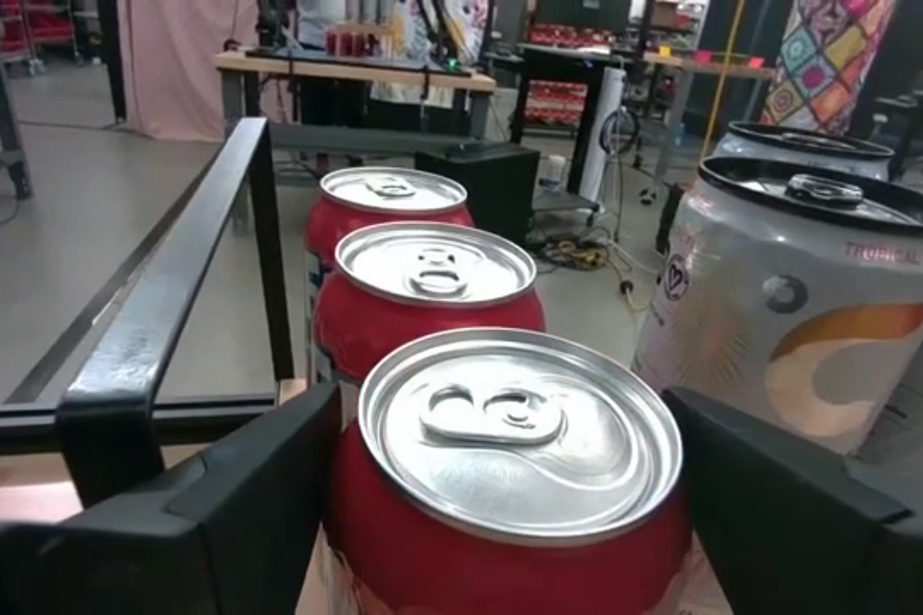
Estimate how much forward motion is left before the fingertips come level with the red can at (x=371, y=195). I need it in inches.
Something like 3.4 in.
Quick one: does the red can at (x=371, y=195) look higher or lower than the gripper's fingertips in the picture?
The red can at (x=371, y=195) is higher in the picture.
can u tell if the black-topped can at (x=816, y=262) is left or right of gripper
Should be right.
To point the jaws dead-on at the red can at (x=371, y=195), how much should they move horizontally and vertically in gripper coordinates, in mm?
Shift 36 mm left and 30 mm up.
